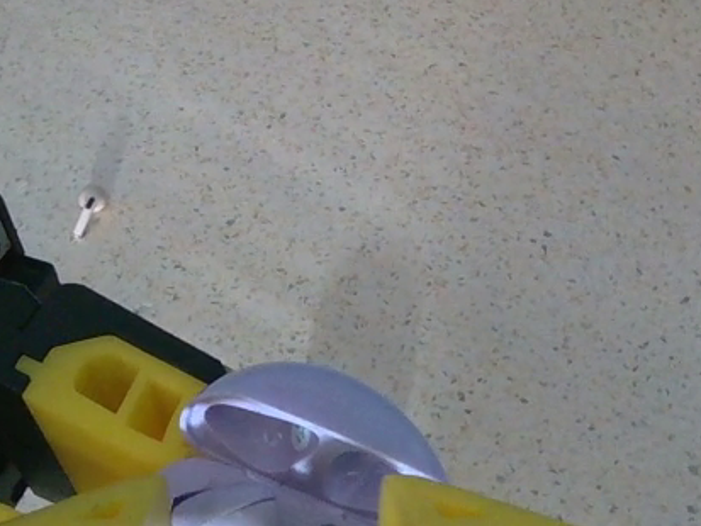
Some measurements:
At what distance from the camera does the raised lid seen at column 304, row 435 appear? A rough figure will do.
4 inches
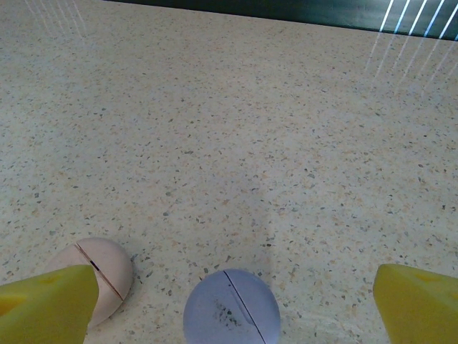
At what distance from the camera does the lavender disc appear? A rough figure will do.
5 inches
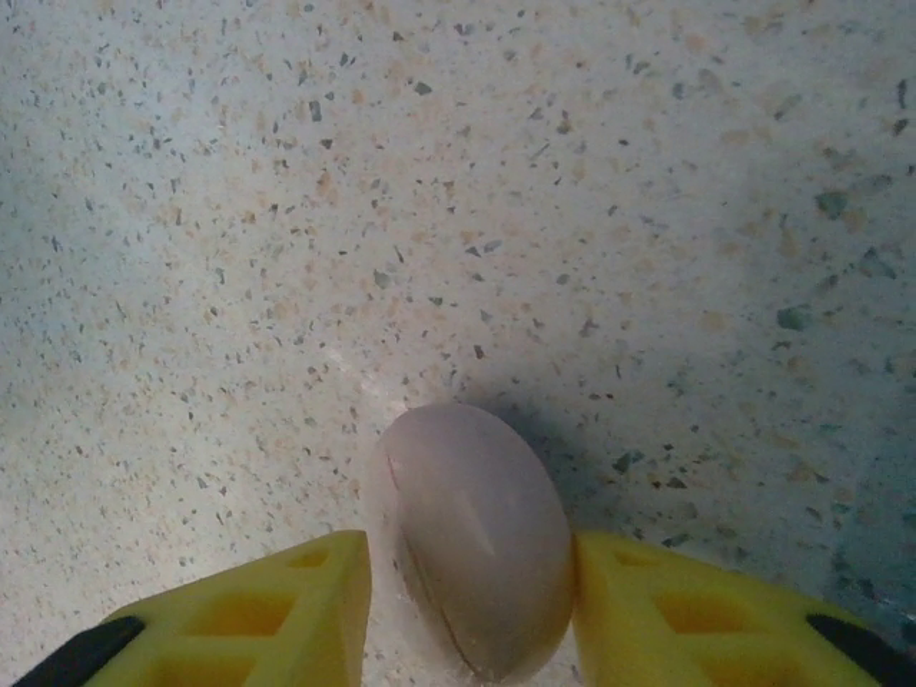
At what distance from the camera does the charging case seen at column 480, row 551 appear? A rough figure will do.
3 inches
